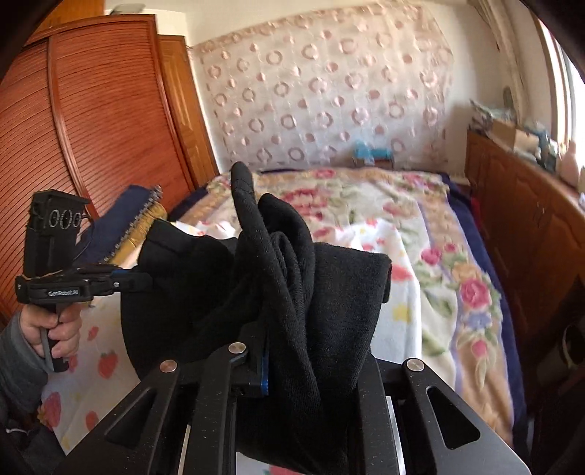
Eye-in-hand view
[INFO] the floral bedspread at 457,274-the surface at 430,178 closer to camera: The floral bedspread at 457,274.
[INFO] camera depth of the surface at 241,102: 1.687 m.
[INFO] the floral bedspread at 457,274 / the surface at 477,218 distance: 0.867 m.
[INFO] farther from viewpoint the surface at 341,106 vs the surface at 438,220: The surface at 341,106.
